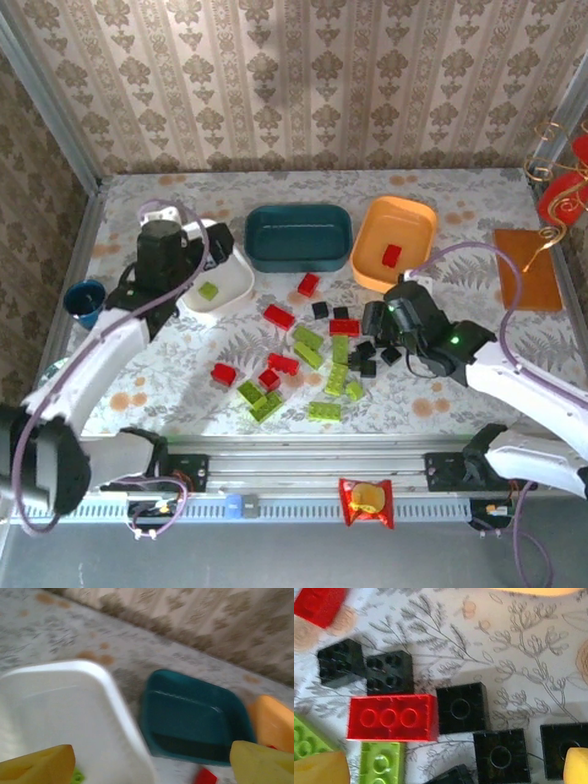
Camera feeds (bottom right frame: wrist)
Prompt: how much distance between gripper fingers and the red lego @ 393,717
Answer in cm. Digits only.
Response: 13.0

